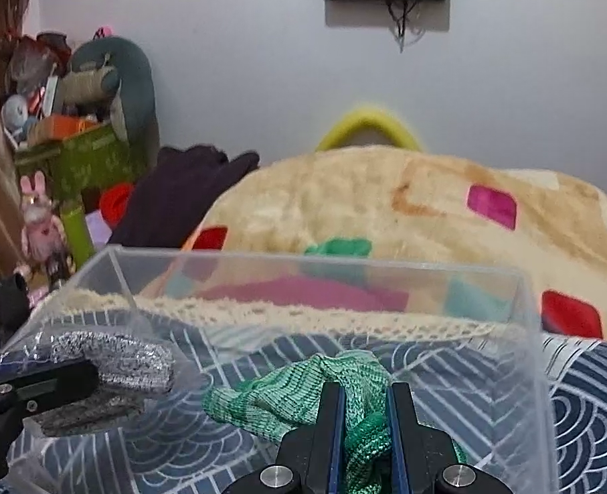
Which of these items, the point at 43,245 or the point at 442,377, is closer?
the point at 442,377

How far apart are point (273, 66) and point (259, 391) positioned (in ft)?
4.83

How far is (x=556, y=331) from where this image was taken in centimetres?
39.1

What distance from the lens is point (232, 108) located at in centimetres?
155.5

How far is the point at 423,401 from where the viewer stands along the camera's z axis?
0.20m

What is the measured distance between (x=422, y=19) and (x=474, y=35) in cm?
17.6

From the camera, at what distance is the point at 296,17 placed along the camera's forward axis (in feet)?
4.29

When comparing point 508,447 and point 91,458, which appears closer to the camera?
point 508,447

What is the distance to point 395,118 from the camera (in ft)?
4.54

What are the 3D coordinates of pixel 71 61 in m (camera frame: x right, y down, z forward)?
(-1.062, -0.855, 1.526)

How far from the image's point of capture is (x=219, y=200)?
0.70 meters

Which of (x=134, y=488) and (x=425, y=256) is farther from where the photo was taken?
(x=425, y=256)

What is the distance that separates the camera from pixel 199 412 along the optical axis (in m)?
0.22

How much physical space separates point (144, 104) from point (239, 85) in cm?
39.3

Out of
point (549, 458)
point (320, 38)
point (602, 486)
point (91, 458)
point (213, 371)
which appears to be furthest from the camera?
point (320, 38)

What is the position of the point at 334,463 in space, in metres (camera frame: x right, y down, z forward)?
(0.006, 0.045, 0.077)

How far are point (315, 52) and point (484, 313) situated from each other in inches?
53.71

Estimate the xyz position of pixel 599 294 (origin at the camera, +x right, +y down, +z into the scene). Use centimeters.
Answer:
(39.4, 5.4, 44.9)

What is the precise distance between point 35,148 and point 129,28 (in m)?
0.63

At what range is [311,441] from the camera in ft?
0.28

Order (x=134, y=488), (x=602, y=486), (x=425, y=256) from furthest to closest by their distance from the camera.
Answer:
1. (x=425, y=256)
2. (x=134, y=488)
3. (x=602, y=486)

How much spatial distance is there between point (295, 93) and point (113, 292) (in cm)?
133.8

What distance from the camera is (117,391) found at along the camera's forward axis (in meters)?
0.17
